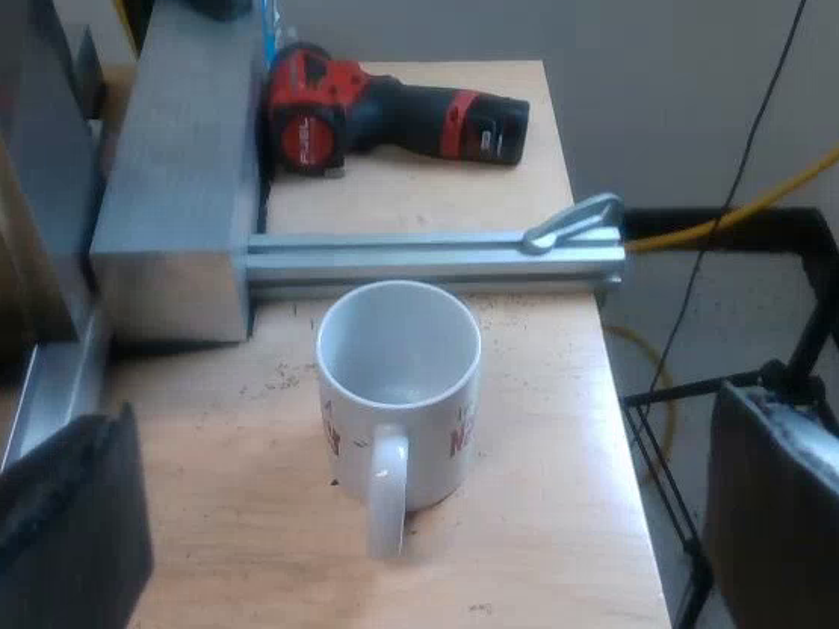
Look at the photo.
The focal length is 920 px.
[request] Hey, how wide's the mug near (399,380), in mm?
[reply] 76 mm
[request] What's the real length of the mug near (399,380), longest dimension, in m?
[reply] 0.136 m
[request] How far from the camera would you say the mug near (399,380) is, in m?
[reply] 0.515 m
